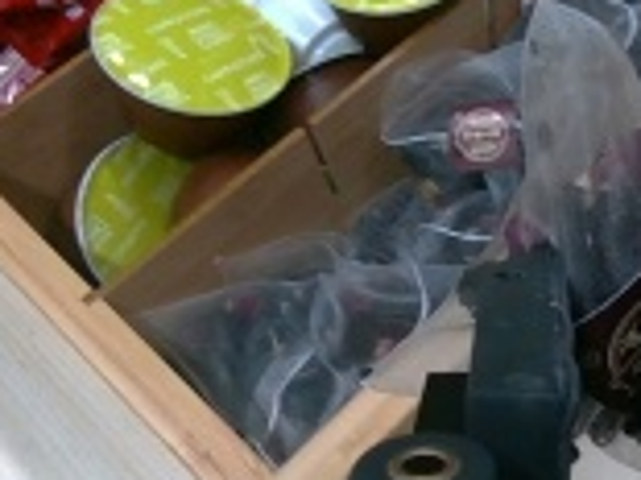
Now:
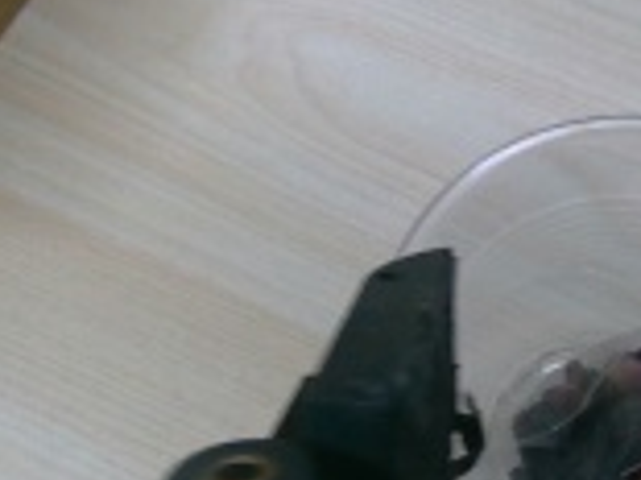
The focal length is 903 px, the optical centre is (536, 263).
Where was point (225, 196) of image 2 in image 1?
out of view
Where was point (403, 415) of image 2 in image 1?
on the gripper
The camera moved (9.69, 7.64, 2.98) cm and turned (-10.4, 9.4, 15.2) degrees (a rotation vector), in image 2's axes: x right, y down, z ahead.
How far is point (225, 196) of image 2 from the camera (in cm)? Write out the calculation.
Same point in image 1: out of view, so can't triangulate
Depth ≈ 22.7 cm
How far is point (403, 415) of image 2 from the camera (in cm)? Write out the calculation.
Same point in image 1: it moves with the camera, so can't triangulate
Depth ≈ 7.4 cm
